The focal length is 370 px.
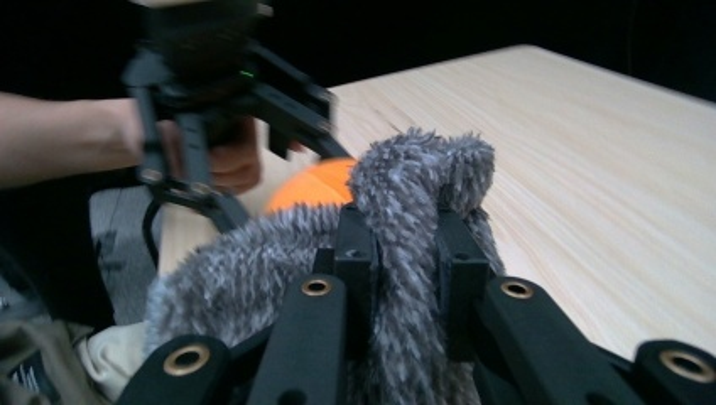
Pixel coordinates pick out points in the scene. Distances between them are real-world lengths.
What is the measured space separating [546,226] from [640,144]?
177mm

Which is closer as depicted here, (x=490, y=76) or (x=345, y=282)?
(x=345, y=282)

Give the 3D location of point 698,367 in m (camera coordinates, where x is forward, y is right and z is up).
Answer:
(0.054, 0.050, -0.024)

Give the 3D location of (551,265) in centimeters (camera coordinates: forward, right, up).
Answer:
(25.8, 13.7, -4.5)

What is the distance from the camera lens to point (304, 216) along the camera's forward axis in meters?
0.10

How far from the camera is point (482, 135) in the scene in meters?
0.41

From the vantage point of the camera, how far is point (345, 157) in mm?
189

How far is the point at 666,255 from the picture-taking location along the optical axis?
25.6 cm

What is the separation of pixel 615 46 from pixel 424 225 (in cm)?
161.3

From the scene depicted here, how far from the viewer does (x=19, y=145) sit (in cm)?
28.6

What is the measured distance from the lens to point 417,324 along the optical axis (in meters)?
0.07

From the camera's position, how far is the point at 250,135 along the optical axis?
0.25m

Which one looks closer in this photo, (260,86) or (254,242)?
(254,242)

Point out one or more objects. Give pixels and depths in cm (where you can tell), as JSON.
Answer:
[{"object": "orange toy", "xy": [313, 184]}, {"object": "grey fuzzy cover", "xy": [423, 169], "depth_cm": 8.9}]

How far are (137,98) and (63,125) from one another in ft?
0.51

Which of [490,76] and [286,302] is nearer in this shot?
[286,302]

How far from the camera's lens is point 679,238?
0.876 ft

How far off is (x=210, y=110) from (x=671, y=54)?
62.15 inches
